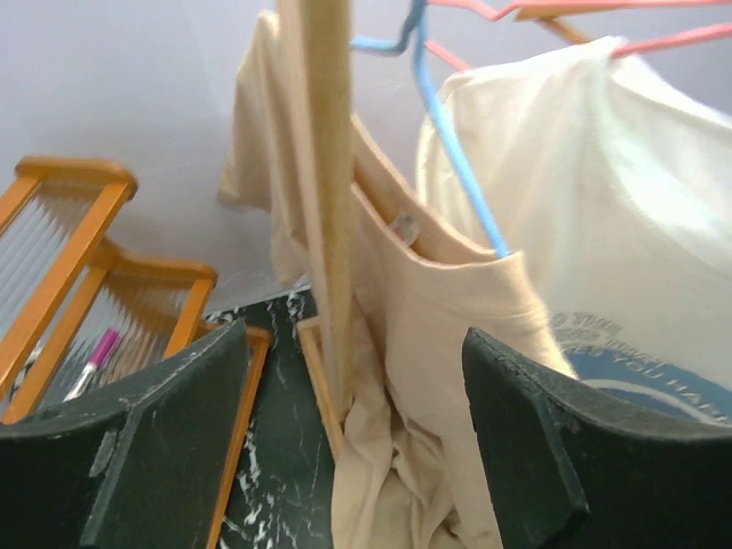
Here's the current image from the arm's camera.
Question: How far does the surface at (462, 479) sit from the surface at (485, 455) in mm? Roughly is fine. Digits only.
Answer: 280

Question: Tell me how far it is between the surface at (574, 451) and the surface at (76, 420). Give it in mm. Roughly is fine. Digits only.
Answer: 78

Question: I need to know if the surface at (76, 420) is closer than 200 mm to the camera.
Answer: yes

Question: From where this photo was taken, how far away is the surface at (462, 479) in mm? Roughly is fine. Digits only.
Answer: 367

Question: So how far away from us is the surface at (485, 455) in this picture in mm? Roughly is fine. Digits only.
Answer: 119

Question: What's the spatial distance between the surface at (450, 254) and the surface at (396, 376) in mm? Roughly is fine. Digits only.
Answer: 166

